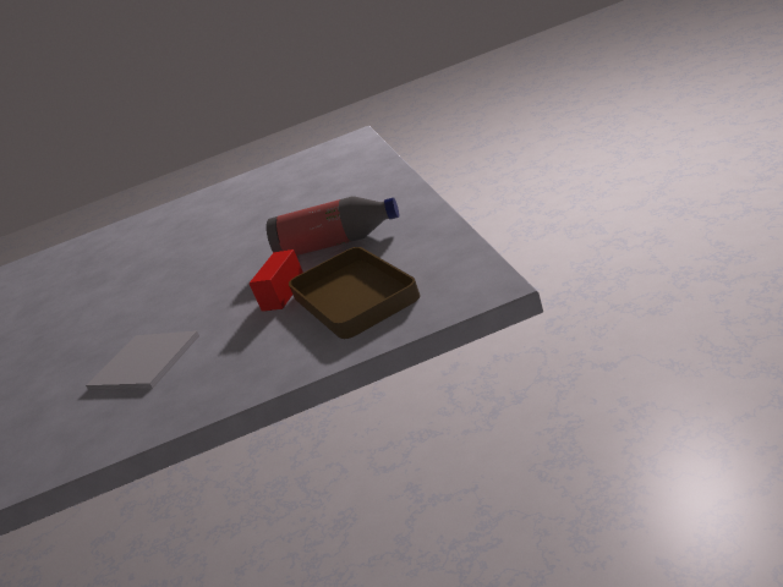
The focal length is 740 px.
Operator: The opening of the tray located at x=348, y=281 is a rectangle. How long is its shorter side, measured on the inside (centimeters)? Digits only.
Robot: 10.7
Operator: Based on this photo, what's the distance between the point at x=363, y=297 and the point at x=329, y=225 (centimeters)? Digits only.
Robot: 17.4
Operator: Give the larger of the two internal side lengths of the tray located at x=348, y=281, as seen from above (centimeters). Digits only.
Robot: 16.9
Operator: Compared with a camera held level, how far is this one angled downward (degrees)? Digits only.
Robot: 28
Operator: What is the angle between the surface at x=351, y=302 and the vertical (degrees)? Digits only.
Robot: 90
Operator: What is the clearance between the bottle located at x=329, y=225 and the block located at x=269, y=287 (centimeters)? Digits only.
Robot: 4.8
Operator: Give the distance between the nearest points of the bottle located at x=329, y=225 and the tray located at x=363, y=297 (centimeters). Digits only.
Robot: 4.7
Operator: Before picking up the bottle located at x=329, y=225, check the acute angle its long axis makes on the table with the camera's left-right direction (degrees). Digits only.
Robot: 4
